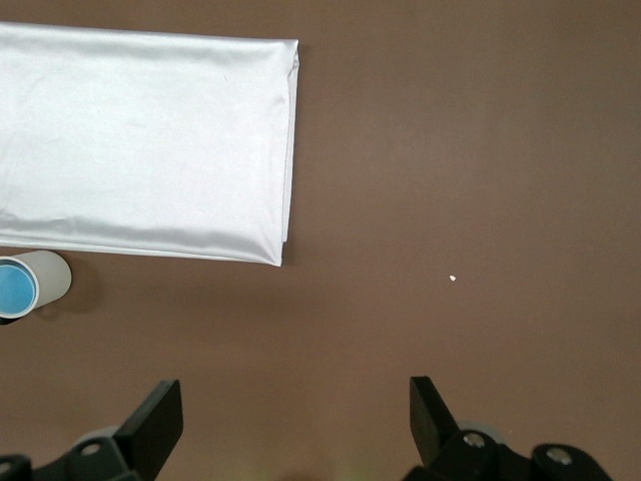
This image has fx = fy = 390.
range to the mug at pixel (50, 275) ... 60.2 cm
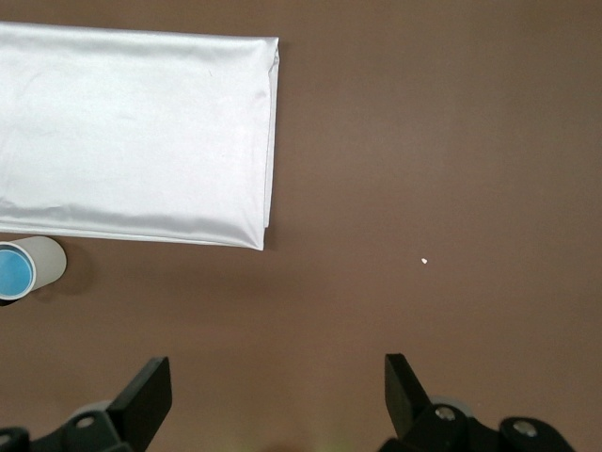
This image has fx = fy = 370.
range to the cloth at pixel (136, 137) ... 61.9 cm
